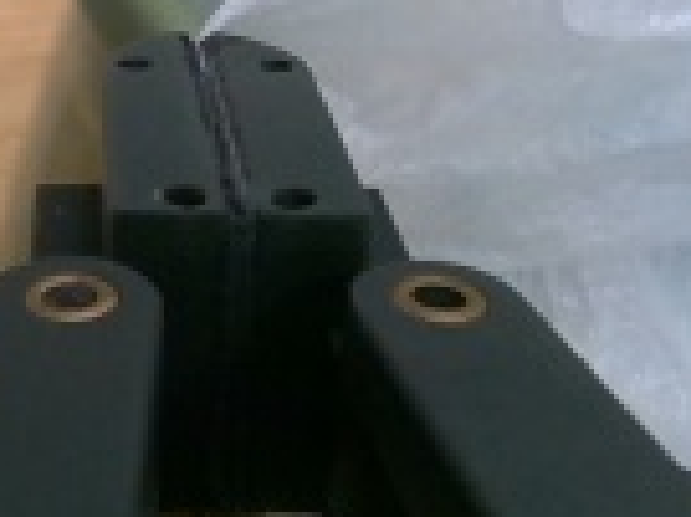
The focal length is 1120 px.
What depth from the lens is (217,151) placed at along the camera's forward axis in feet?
0.315

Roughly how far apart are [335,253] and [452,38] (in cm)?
5.7

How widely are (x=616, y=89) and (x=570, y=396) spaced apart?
2.91 inches

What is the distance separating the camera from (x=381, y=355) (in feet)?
0.244

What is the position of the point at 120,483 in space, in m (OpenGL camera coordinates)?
(-0.012, -0.012, -0.059)

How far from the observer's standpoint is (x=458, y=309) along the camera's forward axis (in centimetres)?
8.2

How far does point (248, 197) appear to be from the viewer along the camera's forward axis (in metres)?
0.089

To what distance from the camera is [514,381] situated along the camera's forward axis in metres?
0.073

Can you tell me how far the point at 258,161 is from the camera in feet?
0.307

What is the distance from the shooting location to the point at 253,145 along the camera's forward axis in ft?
0.315

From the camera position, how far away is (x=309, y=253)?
0.088 metres

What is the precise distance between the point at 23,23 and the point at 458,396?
0.456m

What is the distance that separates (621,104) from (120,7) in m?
0.064

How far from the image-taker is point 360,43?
0.138 m

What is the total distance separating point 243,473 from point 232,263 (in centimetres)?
1.9

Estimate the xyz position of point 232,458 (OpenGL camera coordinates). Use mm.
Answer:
(-10, -16, -93)

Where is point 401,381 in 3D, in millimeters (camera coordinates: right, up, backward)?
(3, -8, -72)
